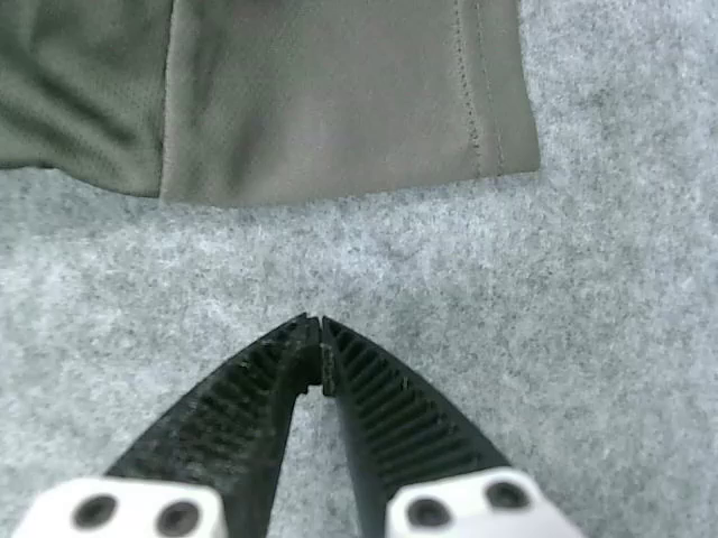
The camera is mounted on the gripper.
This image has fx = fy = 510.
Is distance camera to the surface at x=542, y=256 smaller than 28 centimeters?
Yep
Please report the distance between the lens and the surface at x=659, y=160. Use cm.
Roughly 14.7 centimeters.
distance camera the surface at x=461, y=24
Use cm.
That's 14.5 centimeters.
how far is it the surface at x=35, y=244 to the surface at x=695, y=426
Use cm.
My estimate is 18.6 centimeters.
